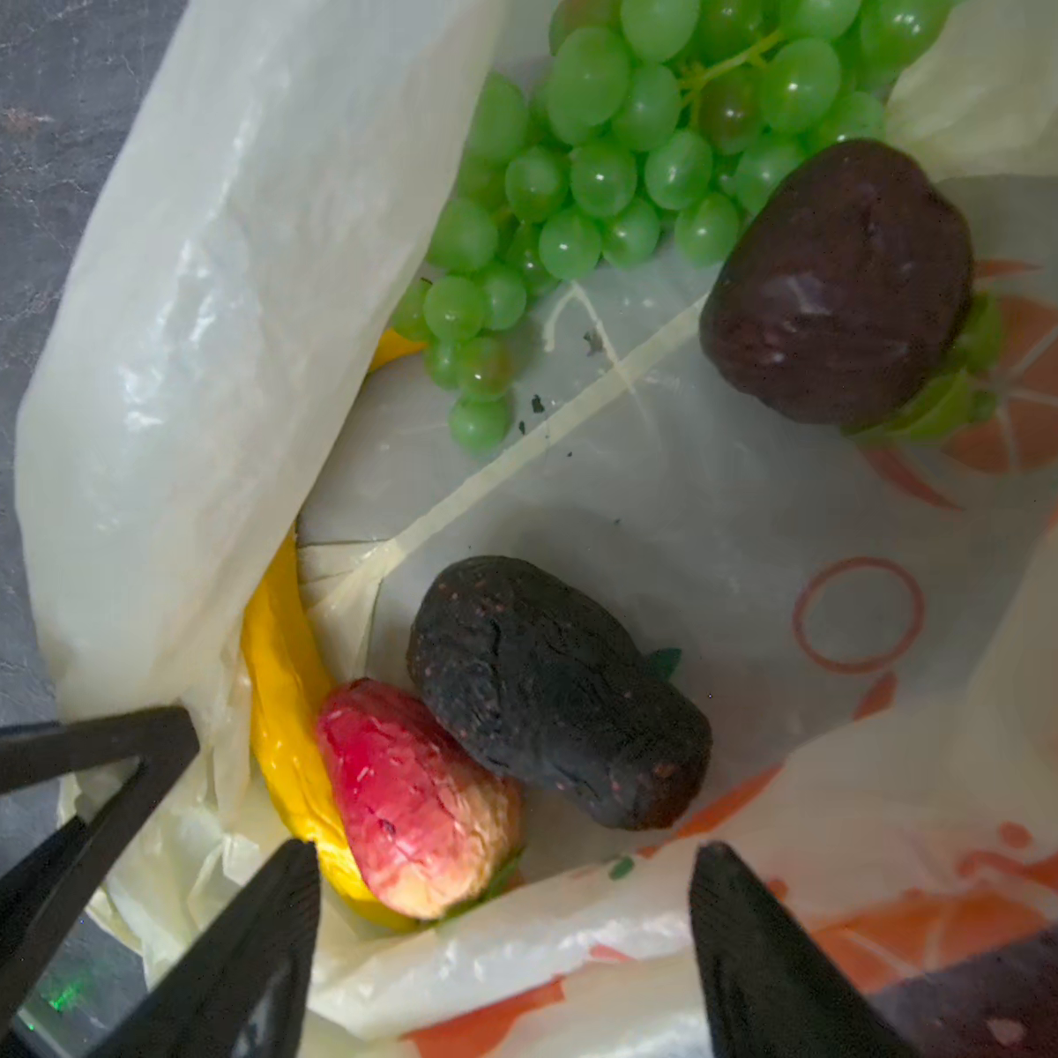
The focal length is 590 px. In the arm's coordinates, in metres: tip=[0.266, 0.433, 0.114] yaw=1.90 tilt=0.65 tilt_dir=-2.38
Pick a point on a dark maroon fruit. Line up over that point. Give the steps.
Dark maroon fruit: pixel (535, 677)
Where the gripper would land: (568, 774)
Offset right in the picture ≈ -0.008 m
Offset up in the picture ≈ 0.022 m
Picture right, in the arm's axes = (cos(yaw), sin(yaw)) = (cos(1.90), sin(1.90)) = (-0.323, 0.946)
Picture up, in the arm's axes = (-sin(yaw), cos(yaw)) = (-0.946, -0.323)
Move = offset right × picture right + offset up × picture up = -0.008 × (-0.323, 0.946) + 0.022 × (-0.946, -0.323) = (-0.018, -0.015) m
New position = tip + move = (0.266, 0.433) + (-0.018, -0.015) = (0.248, 0.418) m
Length of the move = √((-0.018)² + (-0.015)²) = 0.023 m
Already lined up (within 0.02 m)? 0.023 ≥ 0.02, so no
